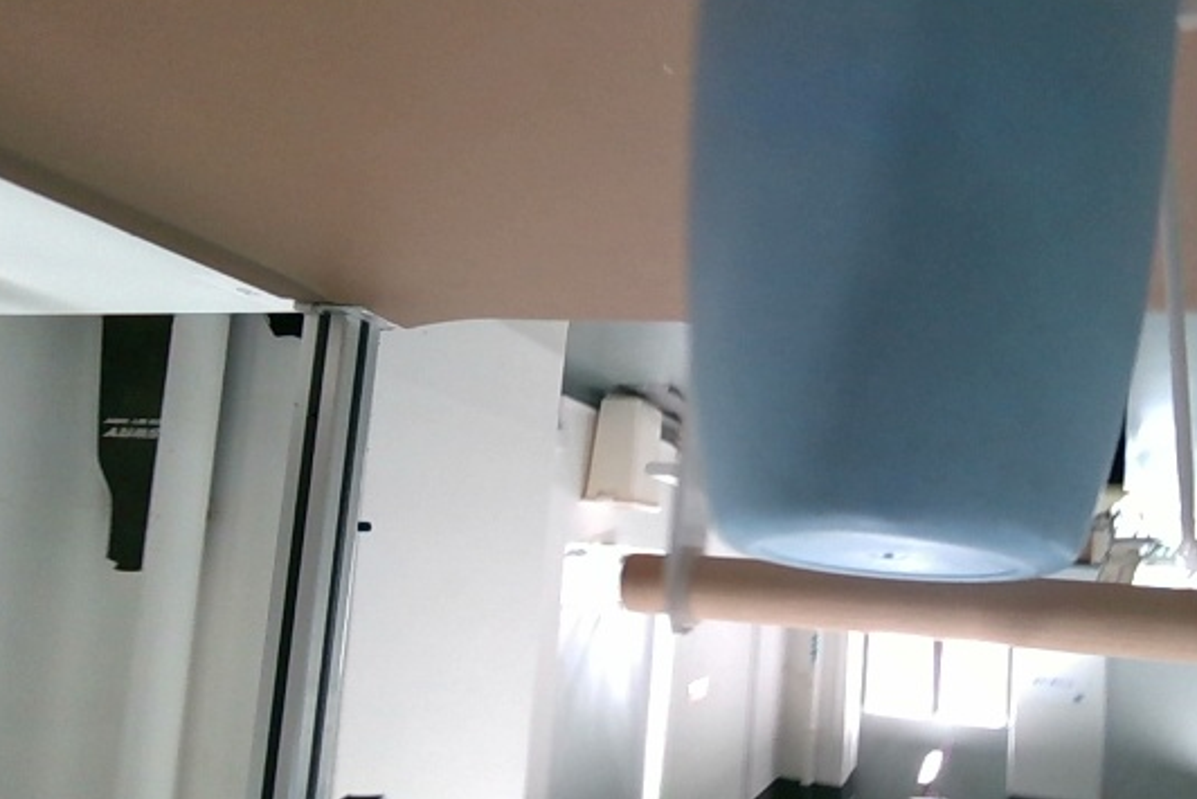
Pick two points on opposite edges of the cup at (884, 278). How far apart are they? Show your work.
Physical size ≈ 6.8 cm
Endpoints: (690, 268), (1146, 293)
Size in pixels = sqrt((1146 - 690)^2 + (293 - 268)^2) = 457 px
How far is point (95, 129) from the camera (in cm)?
36.8
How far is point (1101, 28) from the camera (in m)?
0.12
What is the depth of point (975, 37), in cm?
11.4
